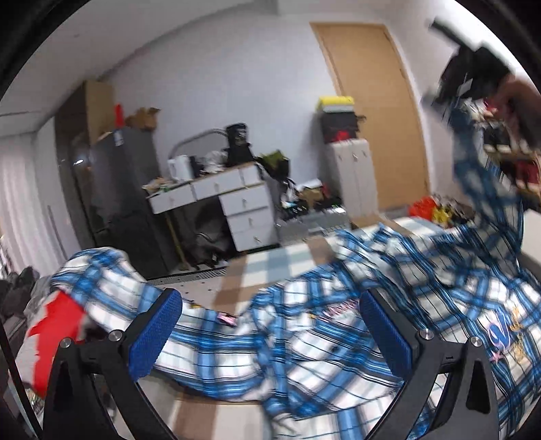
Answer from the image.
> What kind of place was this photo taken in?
It was taken in a cluttered indoor room with white walls.
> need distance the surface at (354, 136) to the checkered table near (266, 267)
Roughly 1.27 metres in a straight line.
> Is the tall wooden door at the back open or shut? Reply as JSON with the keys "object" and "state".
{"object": "wooden door", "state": "shut"}
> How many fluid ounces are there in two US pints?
Two US pints make 32 US fluid ounces.
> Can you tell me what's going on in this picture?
Blue and white plaid fabric is spread across a checked surface, with one part lifted up on the right, while black gripper fingers with blue pads show at the bottom and a cluttered room lies behind.
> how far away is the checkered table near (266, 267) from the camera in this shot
Around 0.53 metres.
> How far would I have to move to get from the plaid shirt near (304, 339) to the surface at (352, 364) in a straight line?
My estimate is 0.08 metres.
